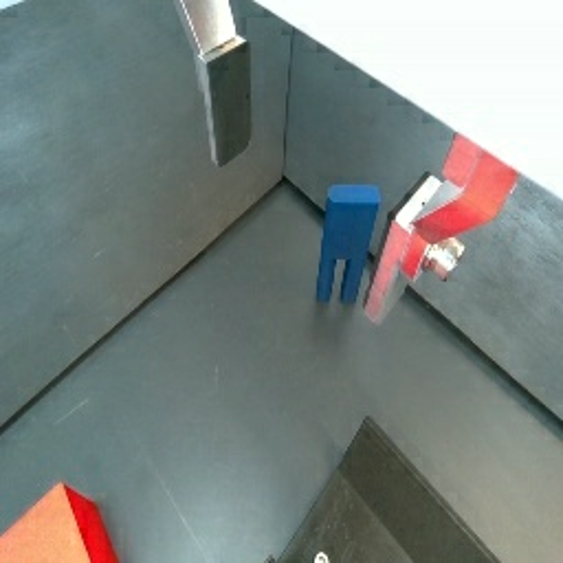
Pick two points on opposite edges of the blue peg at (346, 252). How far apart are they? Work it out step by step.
Physical size ≈ 10.0 cm
Opposite edges: (341, 300), (355, 185)
Size in the image = √((355 - 341)² + (300 - 185)²) = 116 px
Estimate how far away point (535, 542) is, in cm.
24.6
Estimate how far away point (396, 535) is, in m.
0.240
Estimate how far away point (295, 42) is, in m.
0.404
